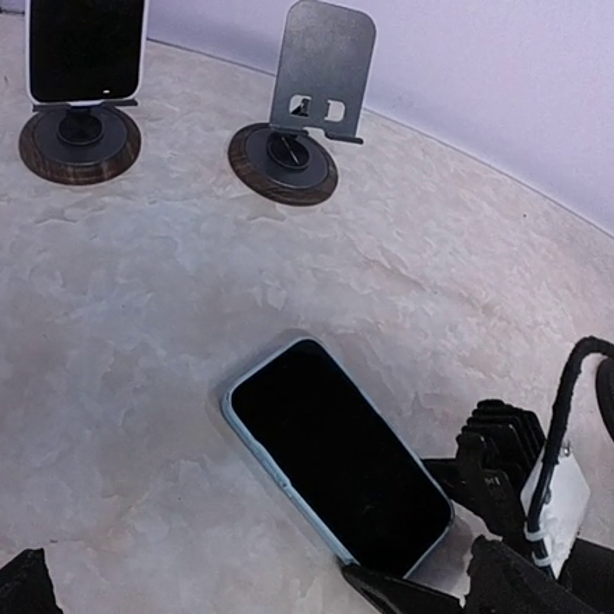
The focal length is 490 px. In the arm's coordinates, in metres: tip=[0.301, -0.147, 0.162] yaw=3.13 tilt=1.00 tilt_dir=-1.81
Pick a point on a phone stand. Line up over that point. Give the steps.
Phone stand: at (69, 145)
Where the gripper would land: (159, 580)
Gap right in the picture: about -0.089 m
Gap up in the picture: about 0.276 m
Picture right, in the arm's axes = (cos(yaw), sin(yaw)) = (cos(3.13), sin(3.13)) = (-1.000, 0.012)
Picture up, in the arm's axes = (-sin(yaw), cos(yaw)) = (-0.012, -1.000)
Move = gap right * picture right + gap up * picture up = -0.089 * (-1.000, 0.012) + 0.276 * (-0.012, -1.000) = (0.086, -0.277) m
New position = tip + move = (0.301, -0.147) + (0.086, -0.277) = (0.387, -0.424) m
Length of the move = sqrt(0.086^2 + (-0.277)^2) = 0.290 m
Lined up already (within 0.02 m)? 0.290 >= 0.02, so no
